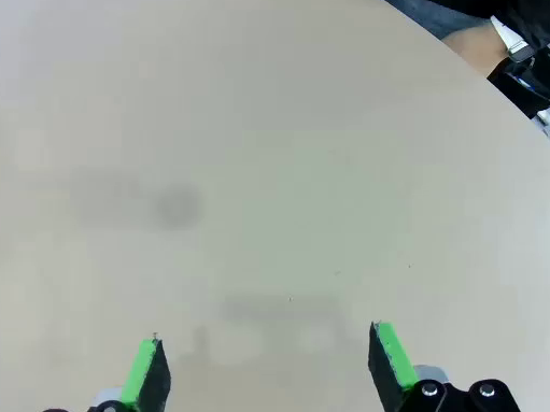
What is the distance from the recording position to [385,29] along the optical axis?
29.2 cm

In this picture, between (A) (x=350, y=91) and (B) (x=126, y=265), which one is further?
(A) (x=350, y=91)

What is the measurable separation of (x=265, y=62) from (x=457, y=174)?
17.2cm

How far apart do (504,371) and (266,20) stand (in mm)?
349

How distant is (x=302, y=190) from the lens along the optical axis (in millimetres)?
264

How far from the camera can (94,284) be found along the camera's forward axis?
0.775ft

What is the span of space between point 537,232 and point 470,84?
0.145 m

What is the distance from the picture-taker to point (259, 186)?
0.854 feet

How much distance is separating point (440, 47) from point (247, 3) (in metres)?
0.169

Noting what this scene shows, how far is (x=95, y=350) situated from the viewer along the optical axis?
231 millimetres

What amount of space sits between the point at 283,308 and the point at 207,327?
5.2 cm

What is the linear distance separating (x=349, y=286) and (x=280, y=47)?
18.0 centimetres

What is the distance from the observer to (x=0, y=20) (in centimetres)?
24.5

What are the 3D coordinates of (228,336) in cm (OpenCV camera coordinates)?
(-3.0, 8.5, 24.5)

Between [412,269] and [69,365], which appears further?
[412,269]

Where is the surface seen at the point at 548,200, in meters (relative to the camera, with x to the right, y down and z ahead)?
(0.253, -0.005, 0.299)

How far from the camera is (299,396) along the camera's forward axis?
0.810ft

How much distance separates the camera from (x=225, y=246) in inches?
9.92

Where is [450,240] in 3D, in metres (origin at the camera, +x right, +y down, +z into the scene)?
(0.134, 0.026, 0.277)

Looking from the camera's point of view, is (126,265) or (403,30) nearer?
(126,265)

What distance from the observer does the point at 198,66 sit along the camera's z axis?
0.264 m
